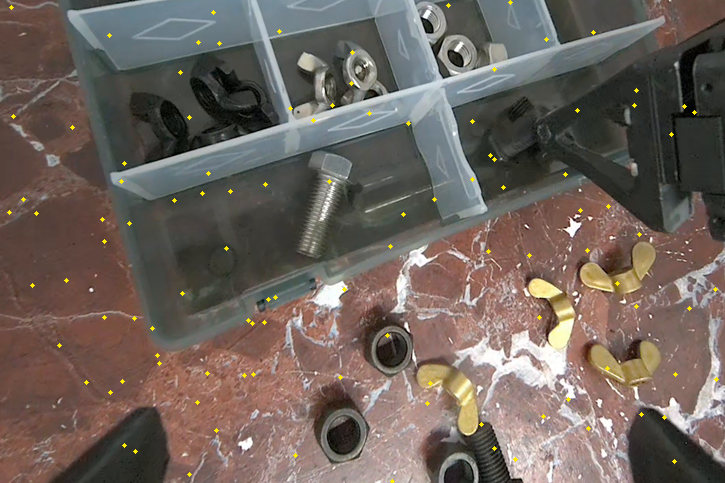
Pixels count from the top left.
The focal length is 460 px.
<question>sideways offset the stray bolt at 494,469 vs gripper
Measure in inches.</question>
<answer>1.9 right</answer>
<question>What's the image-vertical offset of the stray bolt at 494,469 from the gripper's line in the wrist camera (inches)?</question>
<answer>5.7 down</answer>
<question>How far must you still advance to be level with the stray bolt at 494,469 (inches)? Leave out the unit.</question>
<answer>3.4</answer>
